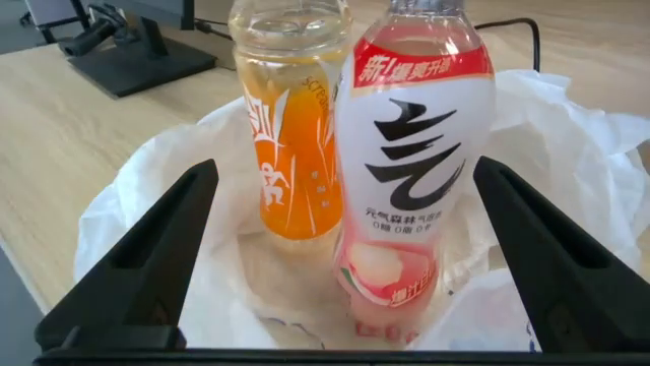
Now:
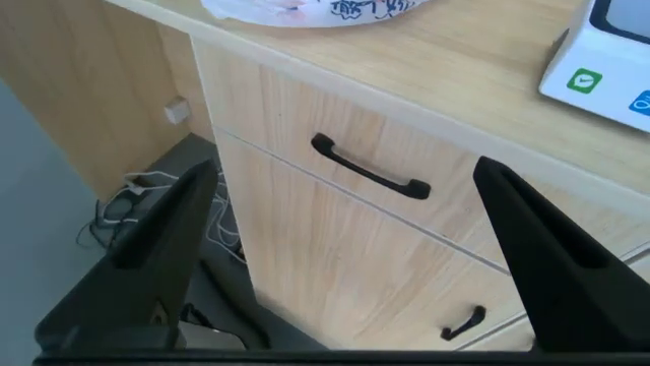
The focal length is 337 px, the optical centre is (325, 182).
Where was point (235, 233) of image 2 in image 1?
out of view
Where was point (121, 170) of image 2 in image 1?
hidden
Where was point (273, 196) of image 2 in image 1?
out of view
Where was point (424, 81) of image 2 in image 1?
out of view
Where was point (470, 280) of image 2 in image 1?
out of view
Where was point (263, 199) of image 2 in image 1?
out of view
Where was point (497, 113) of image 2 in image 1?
out of view
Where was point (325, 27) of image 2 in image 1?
out of view
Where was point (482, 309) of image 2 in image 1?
out of view
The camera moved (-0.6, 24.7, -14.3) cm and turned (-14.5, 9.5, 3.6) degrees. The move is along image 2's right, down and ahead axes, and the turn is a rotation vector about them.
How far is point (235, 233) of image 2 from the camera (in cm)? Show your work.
Match in image 1: out of view, so can't triangulate
Depth by eye ~ 126.9 cm
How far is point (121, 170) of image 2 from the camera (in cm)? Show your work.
Match in image 1: hidden, so can't triangulate
Depth by eye ~ 131.5 cm
